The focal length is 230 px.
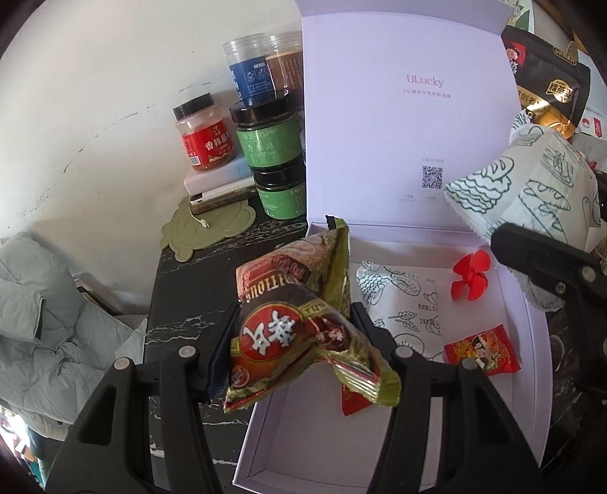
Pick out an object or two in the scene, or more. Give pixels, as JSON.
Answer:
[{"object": "open white box", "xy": [524, 312]}]

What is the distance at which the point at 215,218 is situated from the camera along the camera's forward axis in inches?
13.34

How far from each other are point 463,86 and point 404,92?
0.208 feet

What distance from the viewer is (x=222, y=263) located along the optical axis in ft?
0.92

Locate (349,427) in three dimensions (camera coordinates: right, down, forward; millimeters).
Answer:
(42, 144, 136)

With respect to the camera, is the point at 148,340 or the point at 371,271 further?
the point at 148,340

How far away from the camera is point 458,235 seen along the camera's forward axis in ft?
0.58

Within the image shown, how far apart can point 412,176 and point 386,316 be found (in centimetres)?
11.7

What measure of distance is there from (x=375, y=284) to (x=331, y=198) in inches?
3.33

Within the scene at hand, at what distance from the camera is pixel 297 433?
140 mm

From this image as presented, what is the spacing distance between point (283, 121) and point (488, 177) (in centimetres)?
19.9

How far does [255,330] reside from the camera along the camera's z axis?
74mm

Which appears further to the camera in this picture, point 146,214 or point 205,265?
point 146,214

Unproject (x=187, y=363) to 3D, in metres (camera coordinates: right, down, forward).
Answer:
(-0.037, 0.041, 0.065)

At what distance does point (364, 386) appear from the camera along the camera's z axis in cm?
6.4

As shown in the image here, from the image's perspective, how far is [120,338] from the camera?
0.47m

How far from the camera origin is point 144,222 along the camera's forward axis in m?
0.42

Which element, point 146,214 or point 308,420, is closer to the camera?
point 308,420
